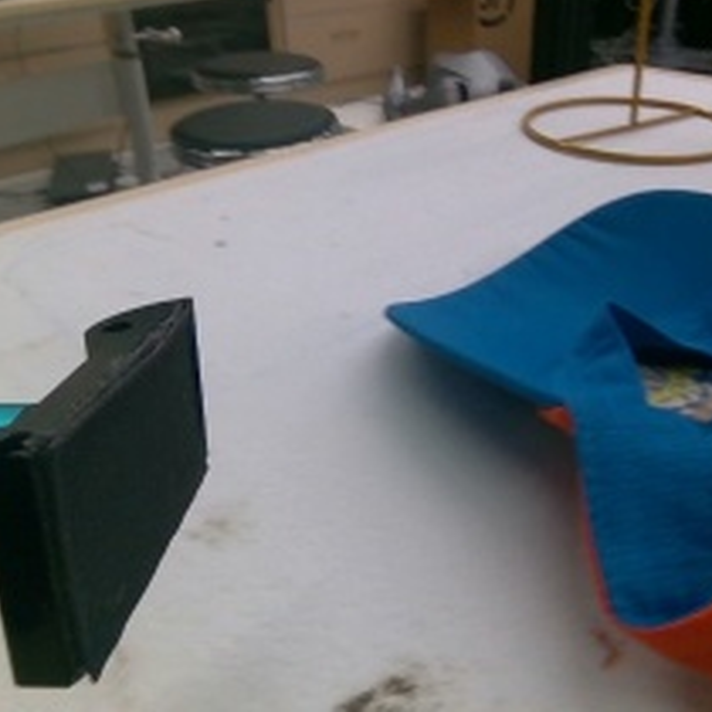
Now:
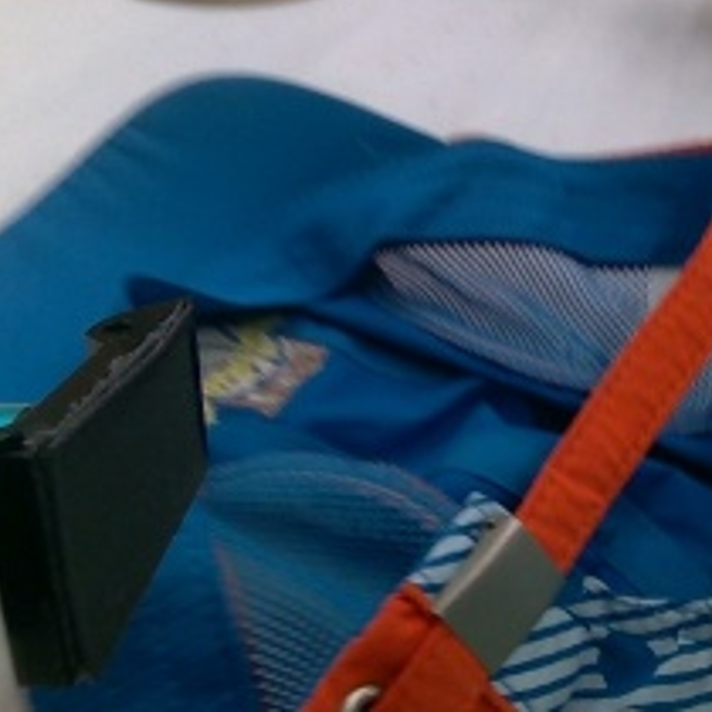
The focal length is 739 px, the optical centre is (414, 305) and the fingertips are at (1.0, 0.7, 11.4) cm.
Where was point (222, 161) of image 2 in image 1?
[667, 245]
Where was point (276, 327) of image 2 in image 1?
[696, 374]
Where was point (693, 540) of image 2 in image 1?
out of view
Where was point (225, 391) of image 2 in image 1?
[664, 404]
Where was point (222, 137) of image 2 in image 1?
[668, 229]
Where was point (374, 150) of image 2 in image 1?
out of view
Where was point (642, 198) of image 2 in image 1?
out of view
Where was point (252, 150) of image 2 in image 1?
[693, 240]
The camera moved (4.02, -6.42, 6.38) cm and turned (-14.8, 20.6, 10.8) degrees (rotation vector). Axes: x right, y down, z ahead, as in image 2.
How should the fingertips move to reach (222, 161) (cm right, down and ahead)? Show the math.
Same point in image 1: (667, 245)
Lens distortion: small
Corrected for the turn = (667, 245) rotated by (14.8, -20.6, -10.8) degrees = (365, 29)
Disparity in x = 365 − 222 = 143 px
Pixels from centre = 365 − 414 = -49 px
Depth = (focal length × move right − pixels from centre × move ahead) ÷ disparity = (739 × 4.02 − (-49) × 6.38) ÷ 143 = (2970.78 − (-312.62)) ÷ 143 = 3283.4 ÷ 143 = 23.0 cm
Right of the camera = (x − centre x) × depth ÷ focal length = (222 − 414) × 23.0 ÷ 739 = -6.0 cm
Down from the camera = (y − centre y) × depth ÷ focal length = (161 − 305) × 23.0 ÷ 739 = -4.5 cm
Offset = (right, down, depth) − fingertips = (-6.0, -4.5, 23.0) − (1.0, 0.7, 11.4) = (-7.0, -5.2, 11.6) cm
Would closing now pinch that exact spot? no
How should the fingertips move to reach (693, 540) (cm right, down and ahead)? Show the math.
Same point in image 1: out of view, so can't triangulate
Depth by eye ≈ 16.4 cm
Right of the camera = (x − centre x) × depth ÷ focal length = (693 − 414) × 16.4 ÷ 739 = 6.2 cm
Down from the camera = (y − centre y) × depth ÷ focal length = (540 − 305) × 16.4 ÷ 739 = 5.2 cm
Offset = (right, down, depth) − fingertips = (6.2, 5.2, 16.4) − (1.0, 0.7, 11.4) = (5.2, 4.5, 5.0) cm
Would closing now pinch that exact spot? no
